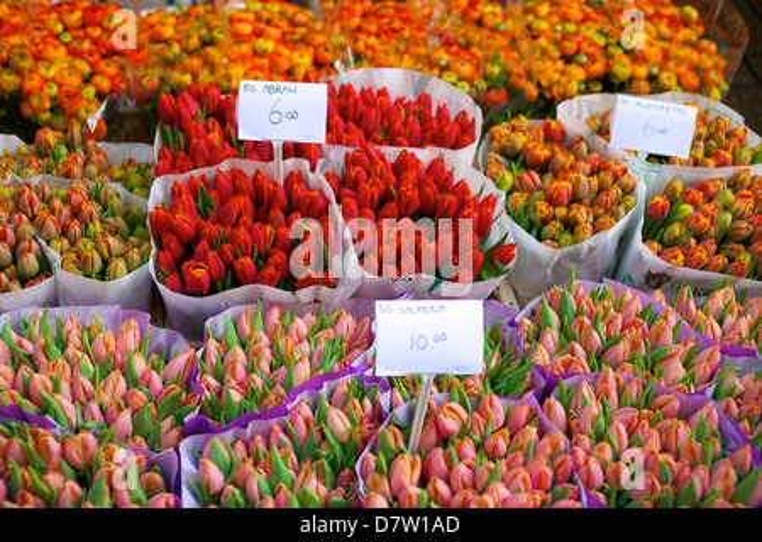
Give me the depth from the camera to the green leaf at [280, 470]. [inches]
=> 55.5 in
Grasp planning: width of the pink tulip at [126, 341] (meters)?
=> 0.038 m
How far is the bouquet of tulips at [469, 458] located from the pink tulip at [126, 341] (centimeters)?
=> 52.6 cm
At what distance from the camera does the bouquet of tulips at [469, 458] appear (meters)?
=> 1.440 m
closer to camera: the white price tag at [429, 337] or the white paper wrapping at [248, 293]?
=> the white price tag
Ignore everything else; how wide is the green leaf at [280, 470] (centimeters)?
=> 2.6 cm
